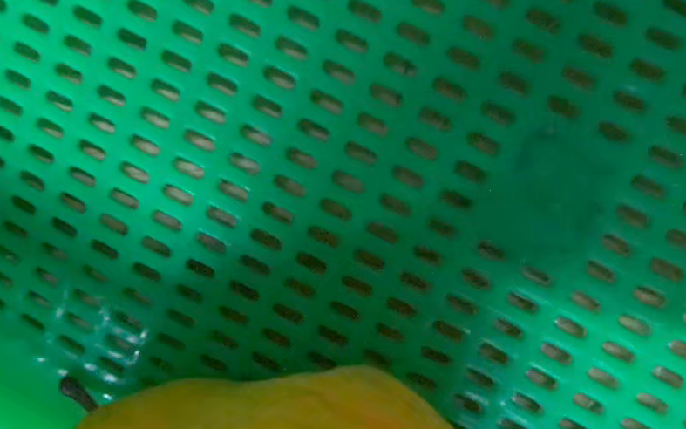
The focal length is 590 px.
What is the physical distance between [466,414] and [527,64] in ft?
0.251

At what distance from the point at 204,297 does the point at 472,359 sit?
6.6 centimetres

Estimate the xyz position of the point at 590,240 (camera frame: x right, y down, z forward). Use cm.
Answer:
(5.4, 0.5, 13.5)

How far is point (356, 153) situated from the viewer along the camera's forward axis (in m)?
0.136

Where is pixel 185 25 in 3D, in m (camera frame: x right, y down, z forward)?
(-0.037, -0.040, 0.131)

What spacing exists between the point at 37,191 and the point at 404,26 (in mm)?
95

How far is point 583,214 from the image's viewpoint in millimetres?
134

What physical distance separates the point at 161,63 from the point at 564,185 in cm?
9.4

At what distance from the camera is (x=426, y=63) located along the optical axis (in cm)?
12.9

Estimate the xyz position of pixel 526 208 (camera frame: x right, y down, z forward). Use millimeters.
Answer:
(40, -1, 134)

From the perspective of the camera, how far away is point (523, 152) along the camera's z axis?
0.432 feet

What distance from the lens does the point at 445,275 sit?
0.137 meters

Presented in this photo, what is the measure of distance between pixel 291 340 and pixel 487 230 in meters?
0.052

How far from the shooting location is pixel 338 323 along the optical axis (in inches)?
5.54

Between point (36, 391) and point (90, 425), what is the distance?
0.114ft

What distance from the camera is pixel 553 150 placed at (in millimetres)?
132

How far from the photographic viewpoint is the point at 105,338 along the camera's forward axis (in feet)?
0.473

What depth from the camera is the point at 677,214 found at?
13.4 cm
